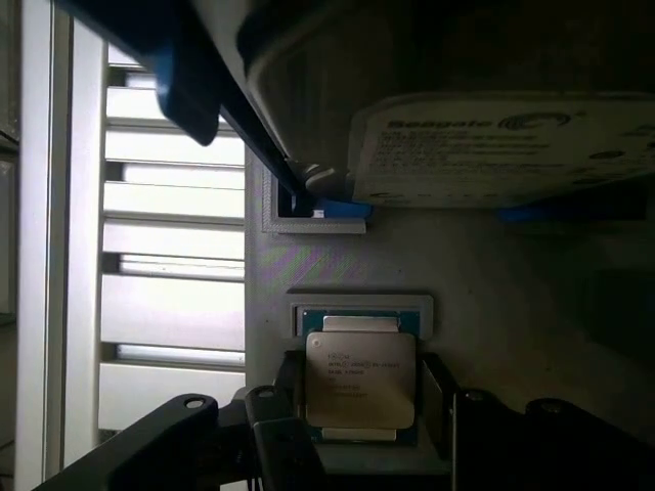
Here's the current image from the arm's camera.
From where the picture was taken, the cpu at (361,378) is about 144 millimetres away.
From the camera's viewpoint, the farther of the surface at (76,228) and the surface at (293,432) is the surface at (76,228).
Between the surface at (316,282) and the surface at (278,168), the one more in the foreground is the surface at (278,168).
